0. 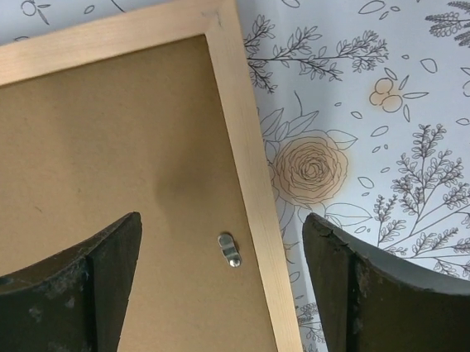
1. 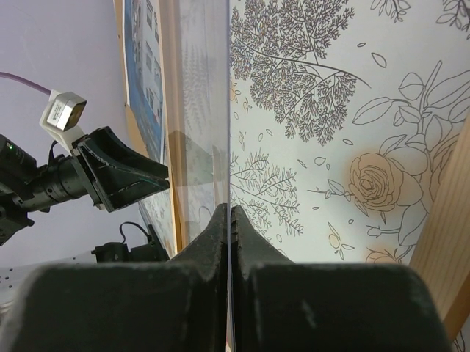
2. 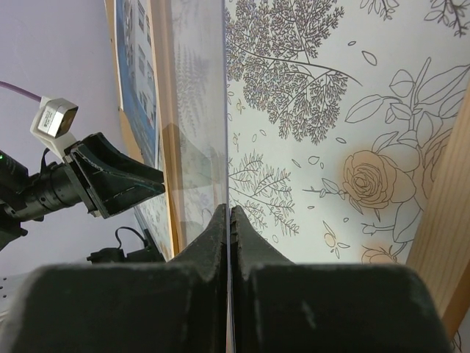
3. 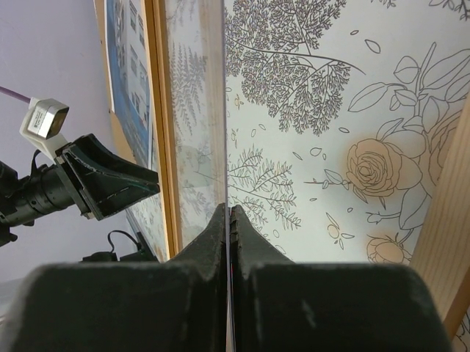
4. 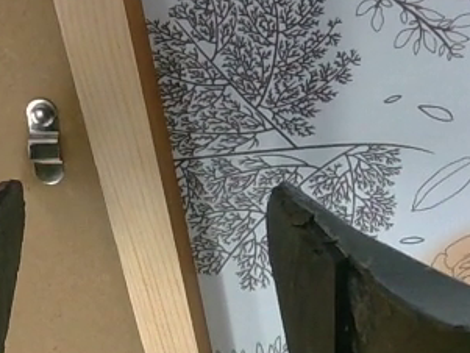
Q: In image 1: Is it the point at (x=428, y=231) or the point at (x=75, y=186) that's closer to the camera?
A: point at (x=428, y=231)
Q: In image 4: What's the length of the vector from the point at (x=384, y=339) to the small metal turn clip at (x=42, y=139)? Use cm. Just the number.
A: 10.1
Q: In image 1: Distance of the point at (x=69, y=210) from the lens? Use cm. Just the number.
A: 89.2
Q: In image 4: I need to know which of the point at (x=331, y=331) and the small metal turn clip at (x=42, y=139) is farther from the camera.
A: small metal turn clip at (x=42, y=139)
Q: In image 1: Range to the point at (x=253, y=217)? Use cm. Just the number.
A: 23.6
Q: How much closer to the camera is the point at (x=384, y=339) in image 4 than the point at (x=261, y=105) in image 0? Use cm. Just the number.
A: 8.2
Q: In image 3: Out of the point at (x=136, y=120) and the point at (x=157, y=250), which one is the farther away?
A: point at (x=157, y=250)
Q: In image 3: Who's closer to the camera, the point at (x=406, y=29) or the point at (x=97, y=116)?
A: point at (x=406, y=29)
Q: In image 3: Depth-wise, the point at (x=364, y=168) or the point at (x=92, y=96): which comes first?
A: point at (x=364, y=168)
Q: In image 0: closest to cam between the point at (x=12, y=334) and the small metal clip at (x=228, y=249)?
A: point at (x=12, y=334)
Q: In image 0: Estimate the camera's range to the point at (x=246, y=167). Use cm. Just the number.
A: 15.6
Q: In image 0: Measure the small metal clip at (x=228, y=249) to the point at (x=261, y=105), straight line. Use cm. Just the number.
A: 8.0
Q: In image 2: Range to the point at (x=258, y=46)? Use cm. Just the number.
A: 17.9
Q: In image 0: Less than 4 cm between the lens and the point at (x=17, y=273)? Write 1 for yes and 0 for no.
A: 0
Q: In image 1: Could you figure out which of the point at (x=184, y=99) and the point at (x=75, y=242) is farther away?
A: point at (x=75, y=242)
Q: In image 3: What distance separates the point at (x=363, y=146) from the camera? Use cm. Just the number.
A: 12.9
